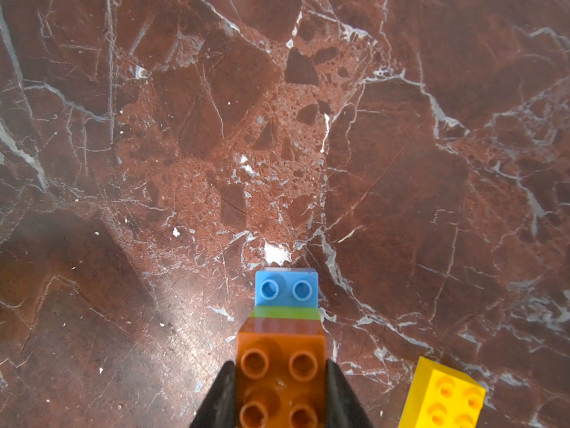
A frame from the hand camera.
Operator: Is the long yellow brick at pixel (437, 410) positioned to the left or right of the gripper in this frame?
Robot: right
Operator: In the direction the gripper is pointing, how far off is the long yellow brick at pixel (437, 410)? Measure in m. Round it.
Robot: 0.03
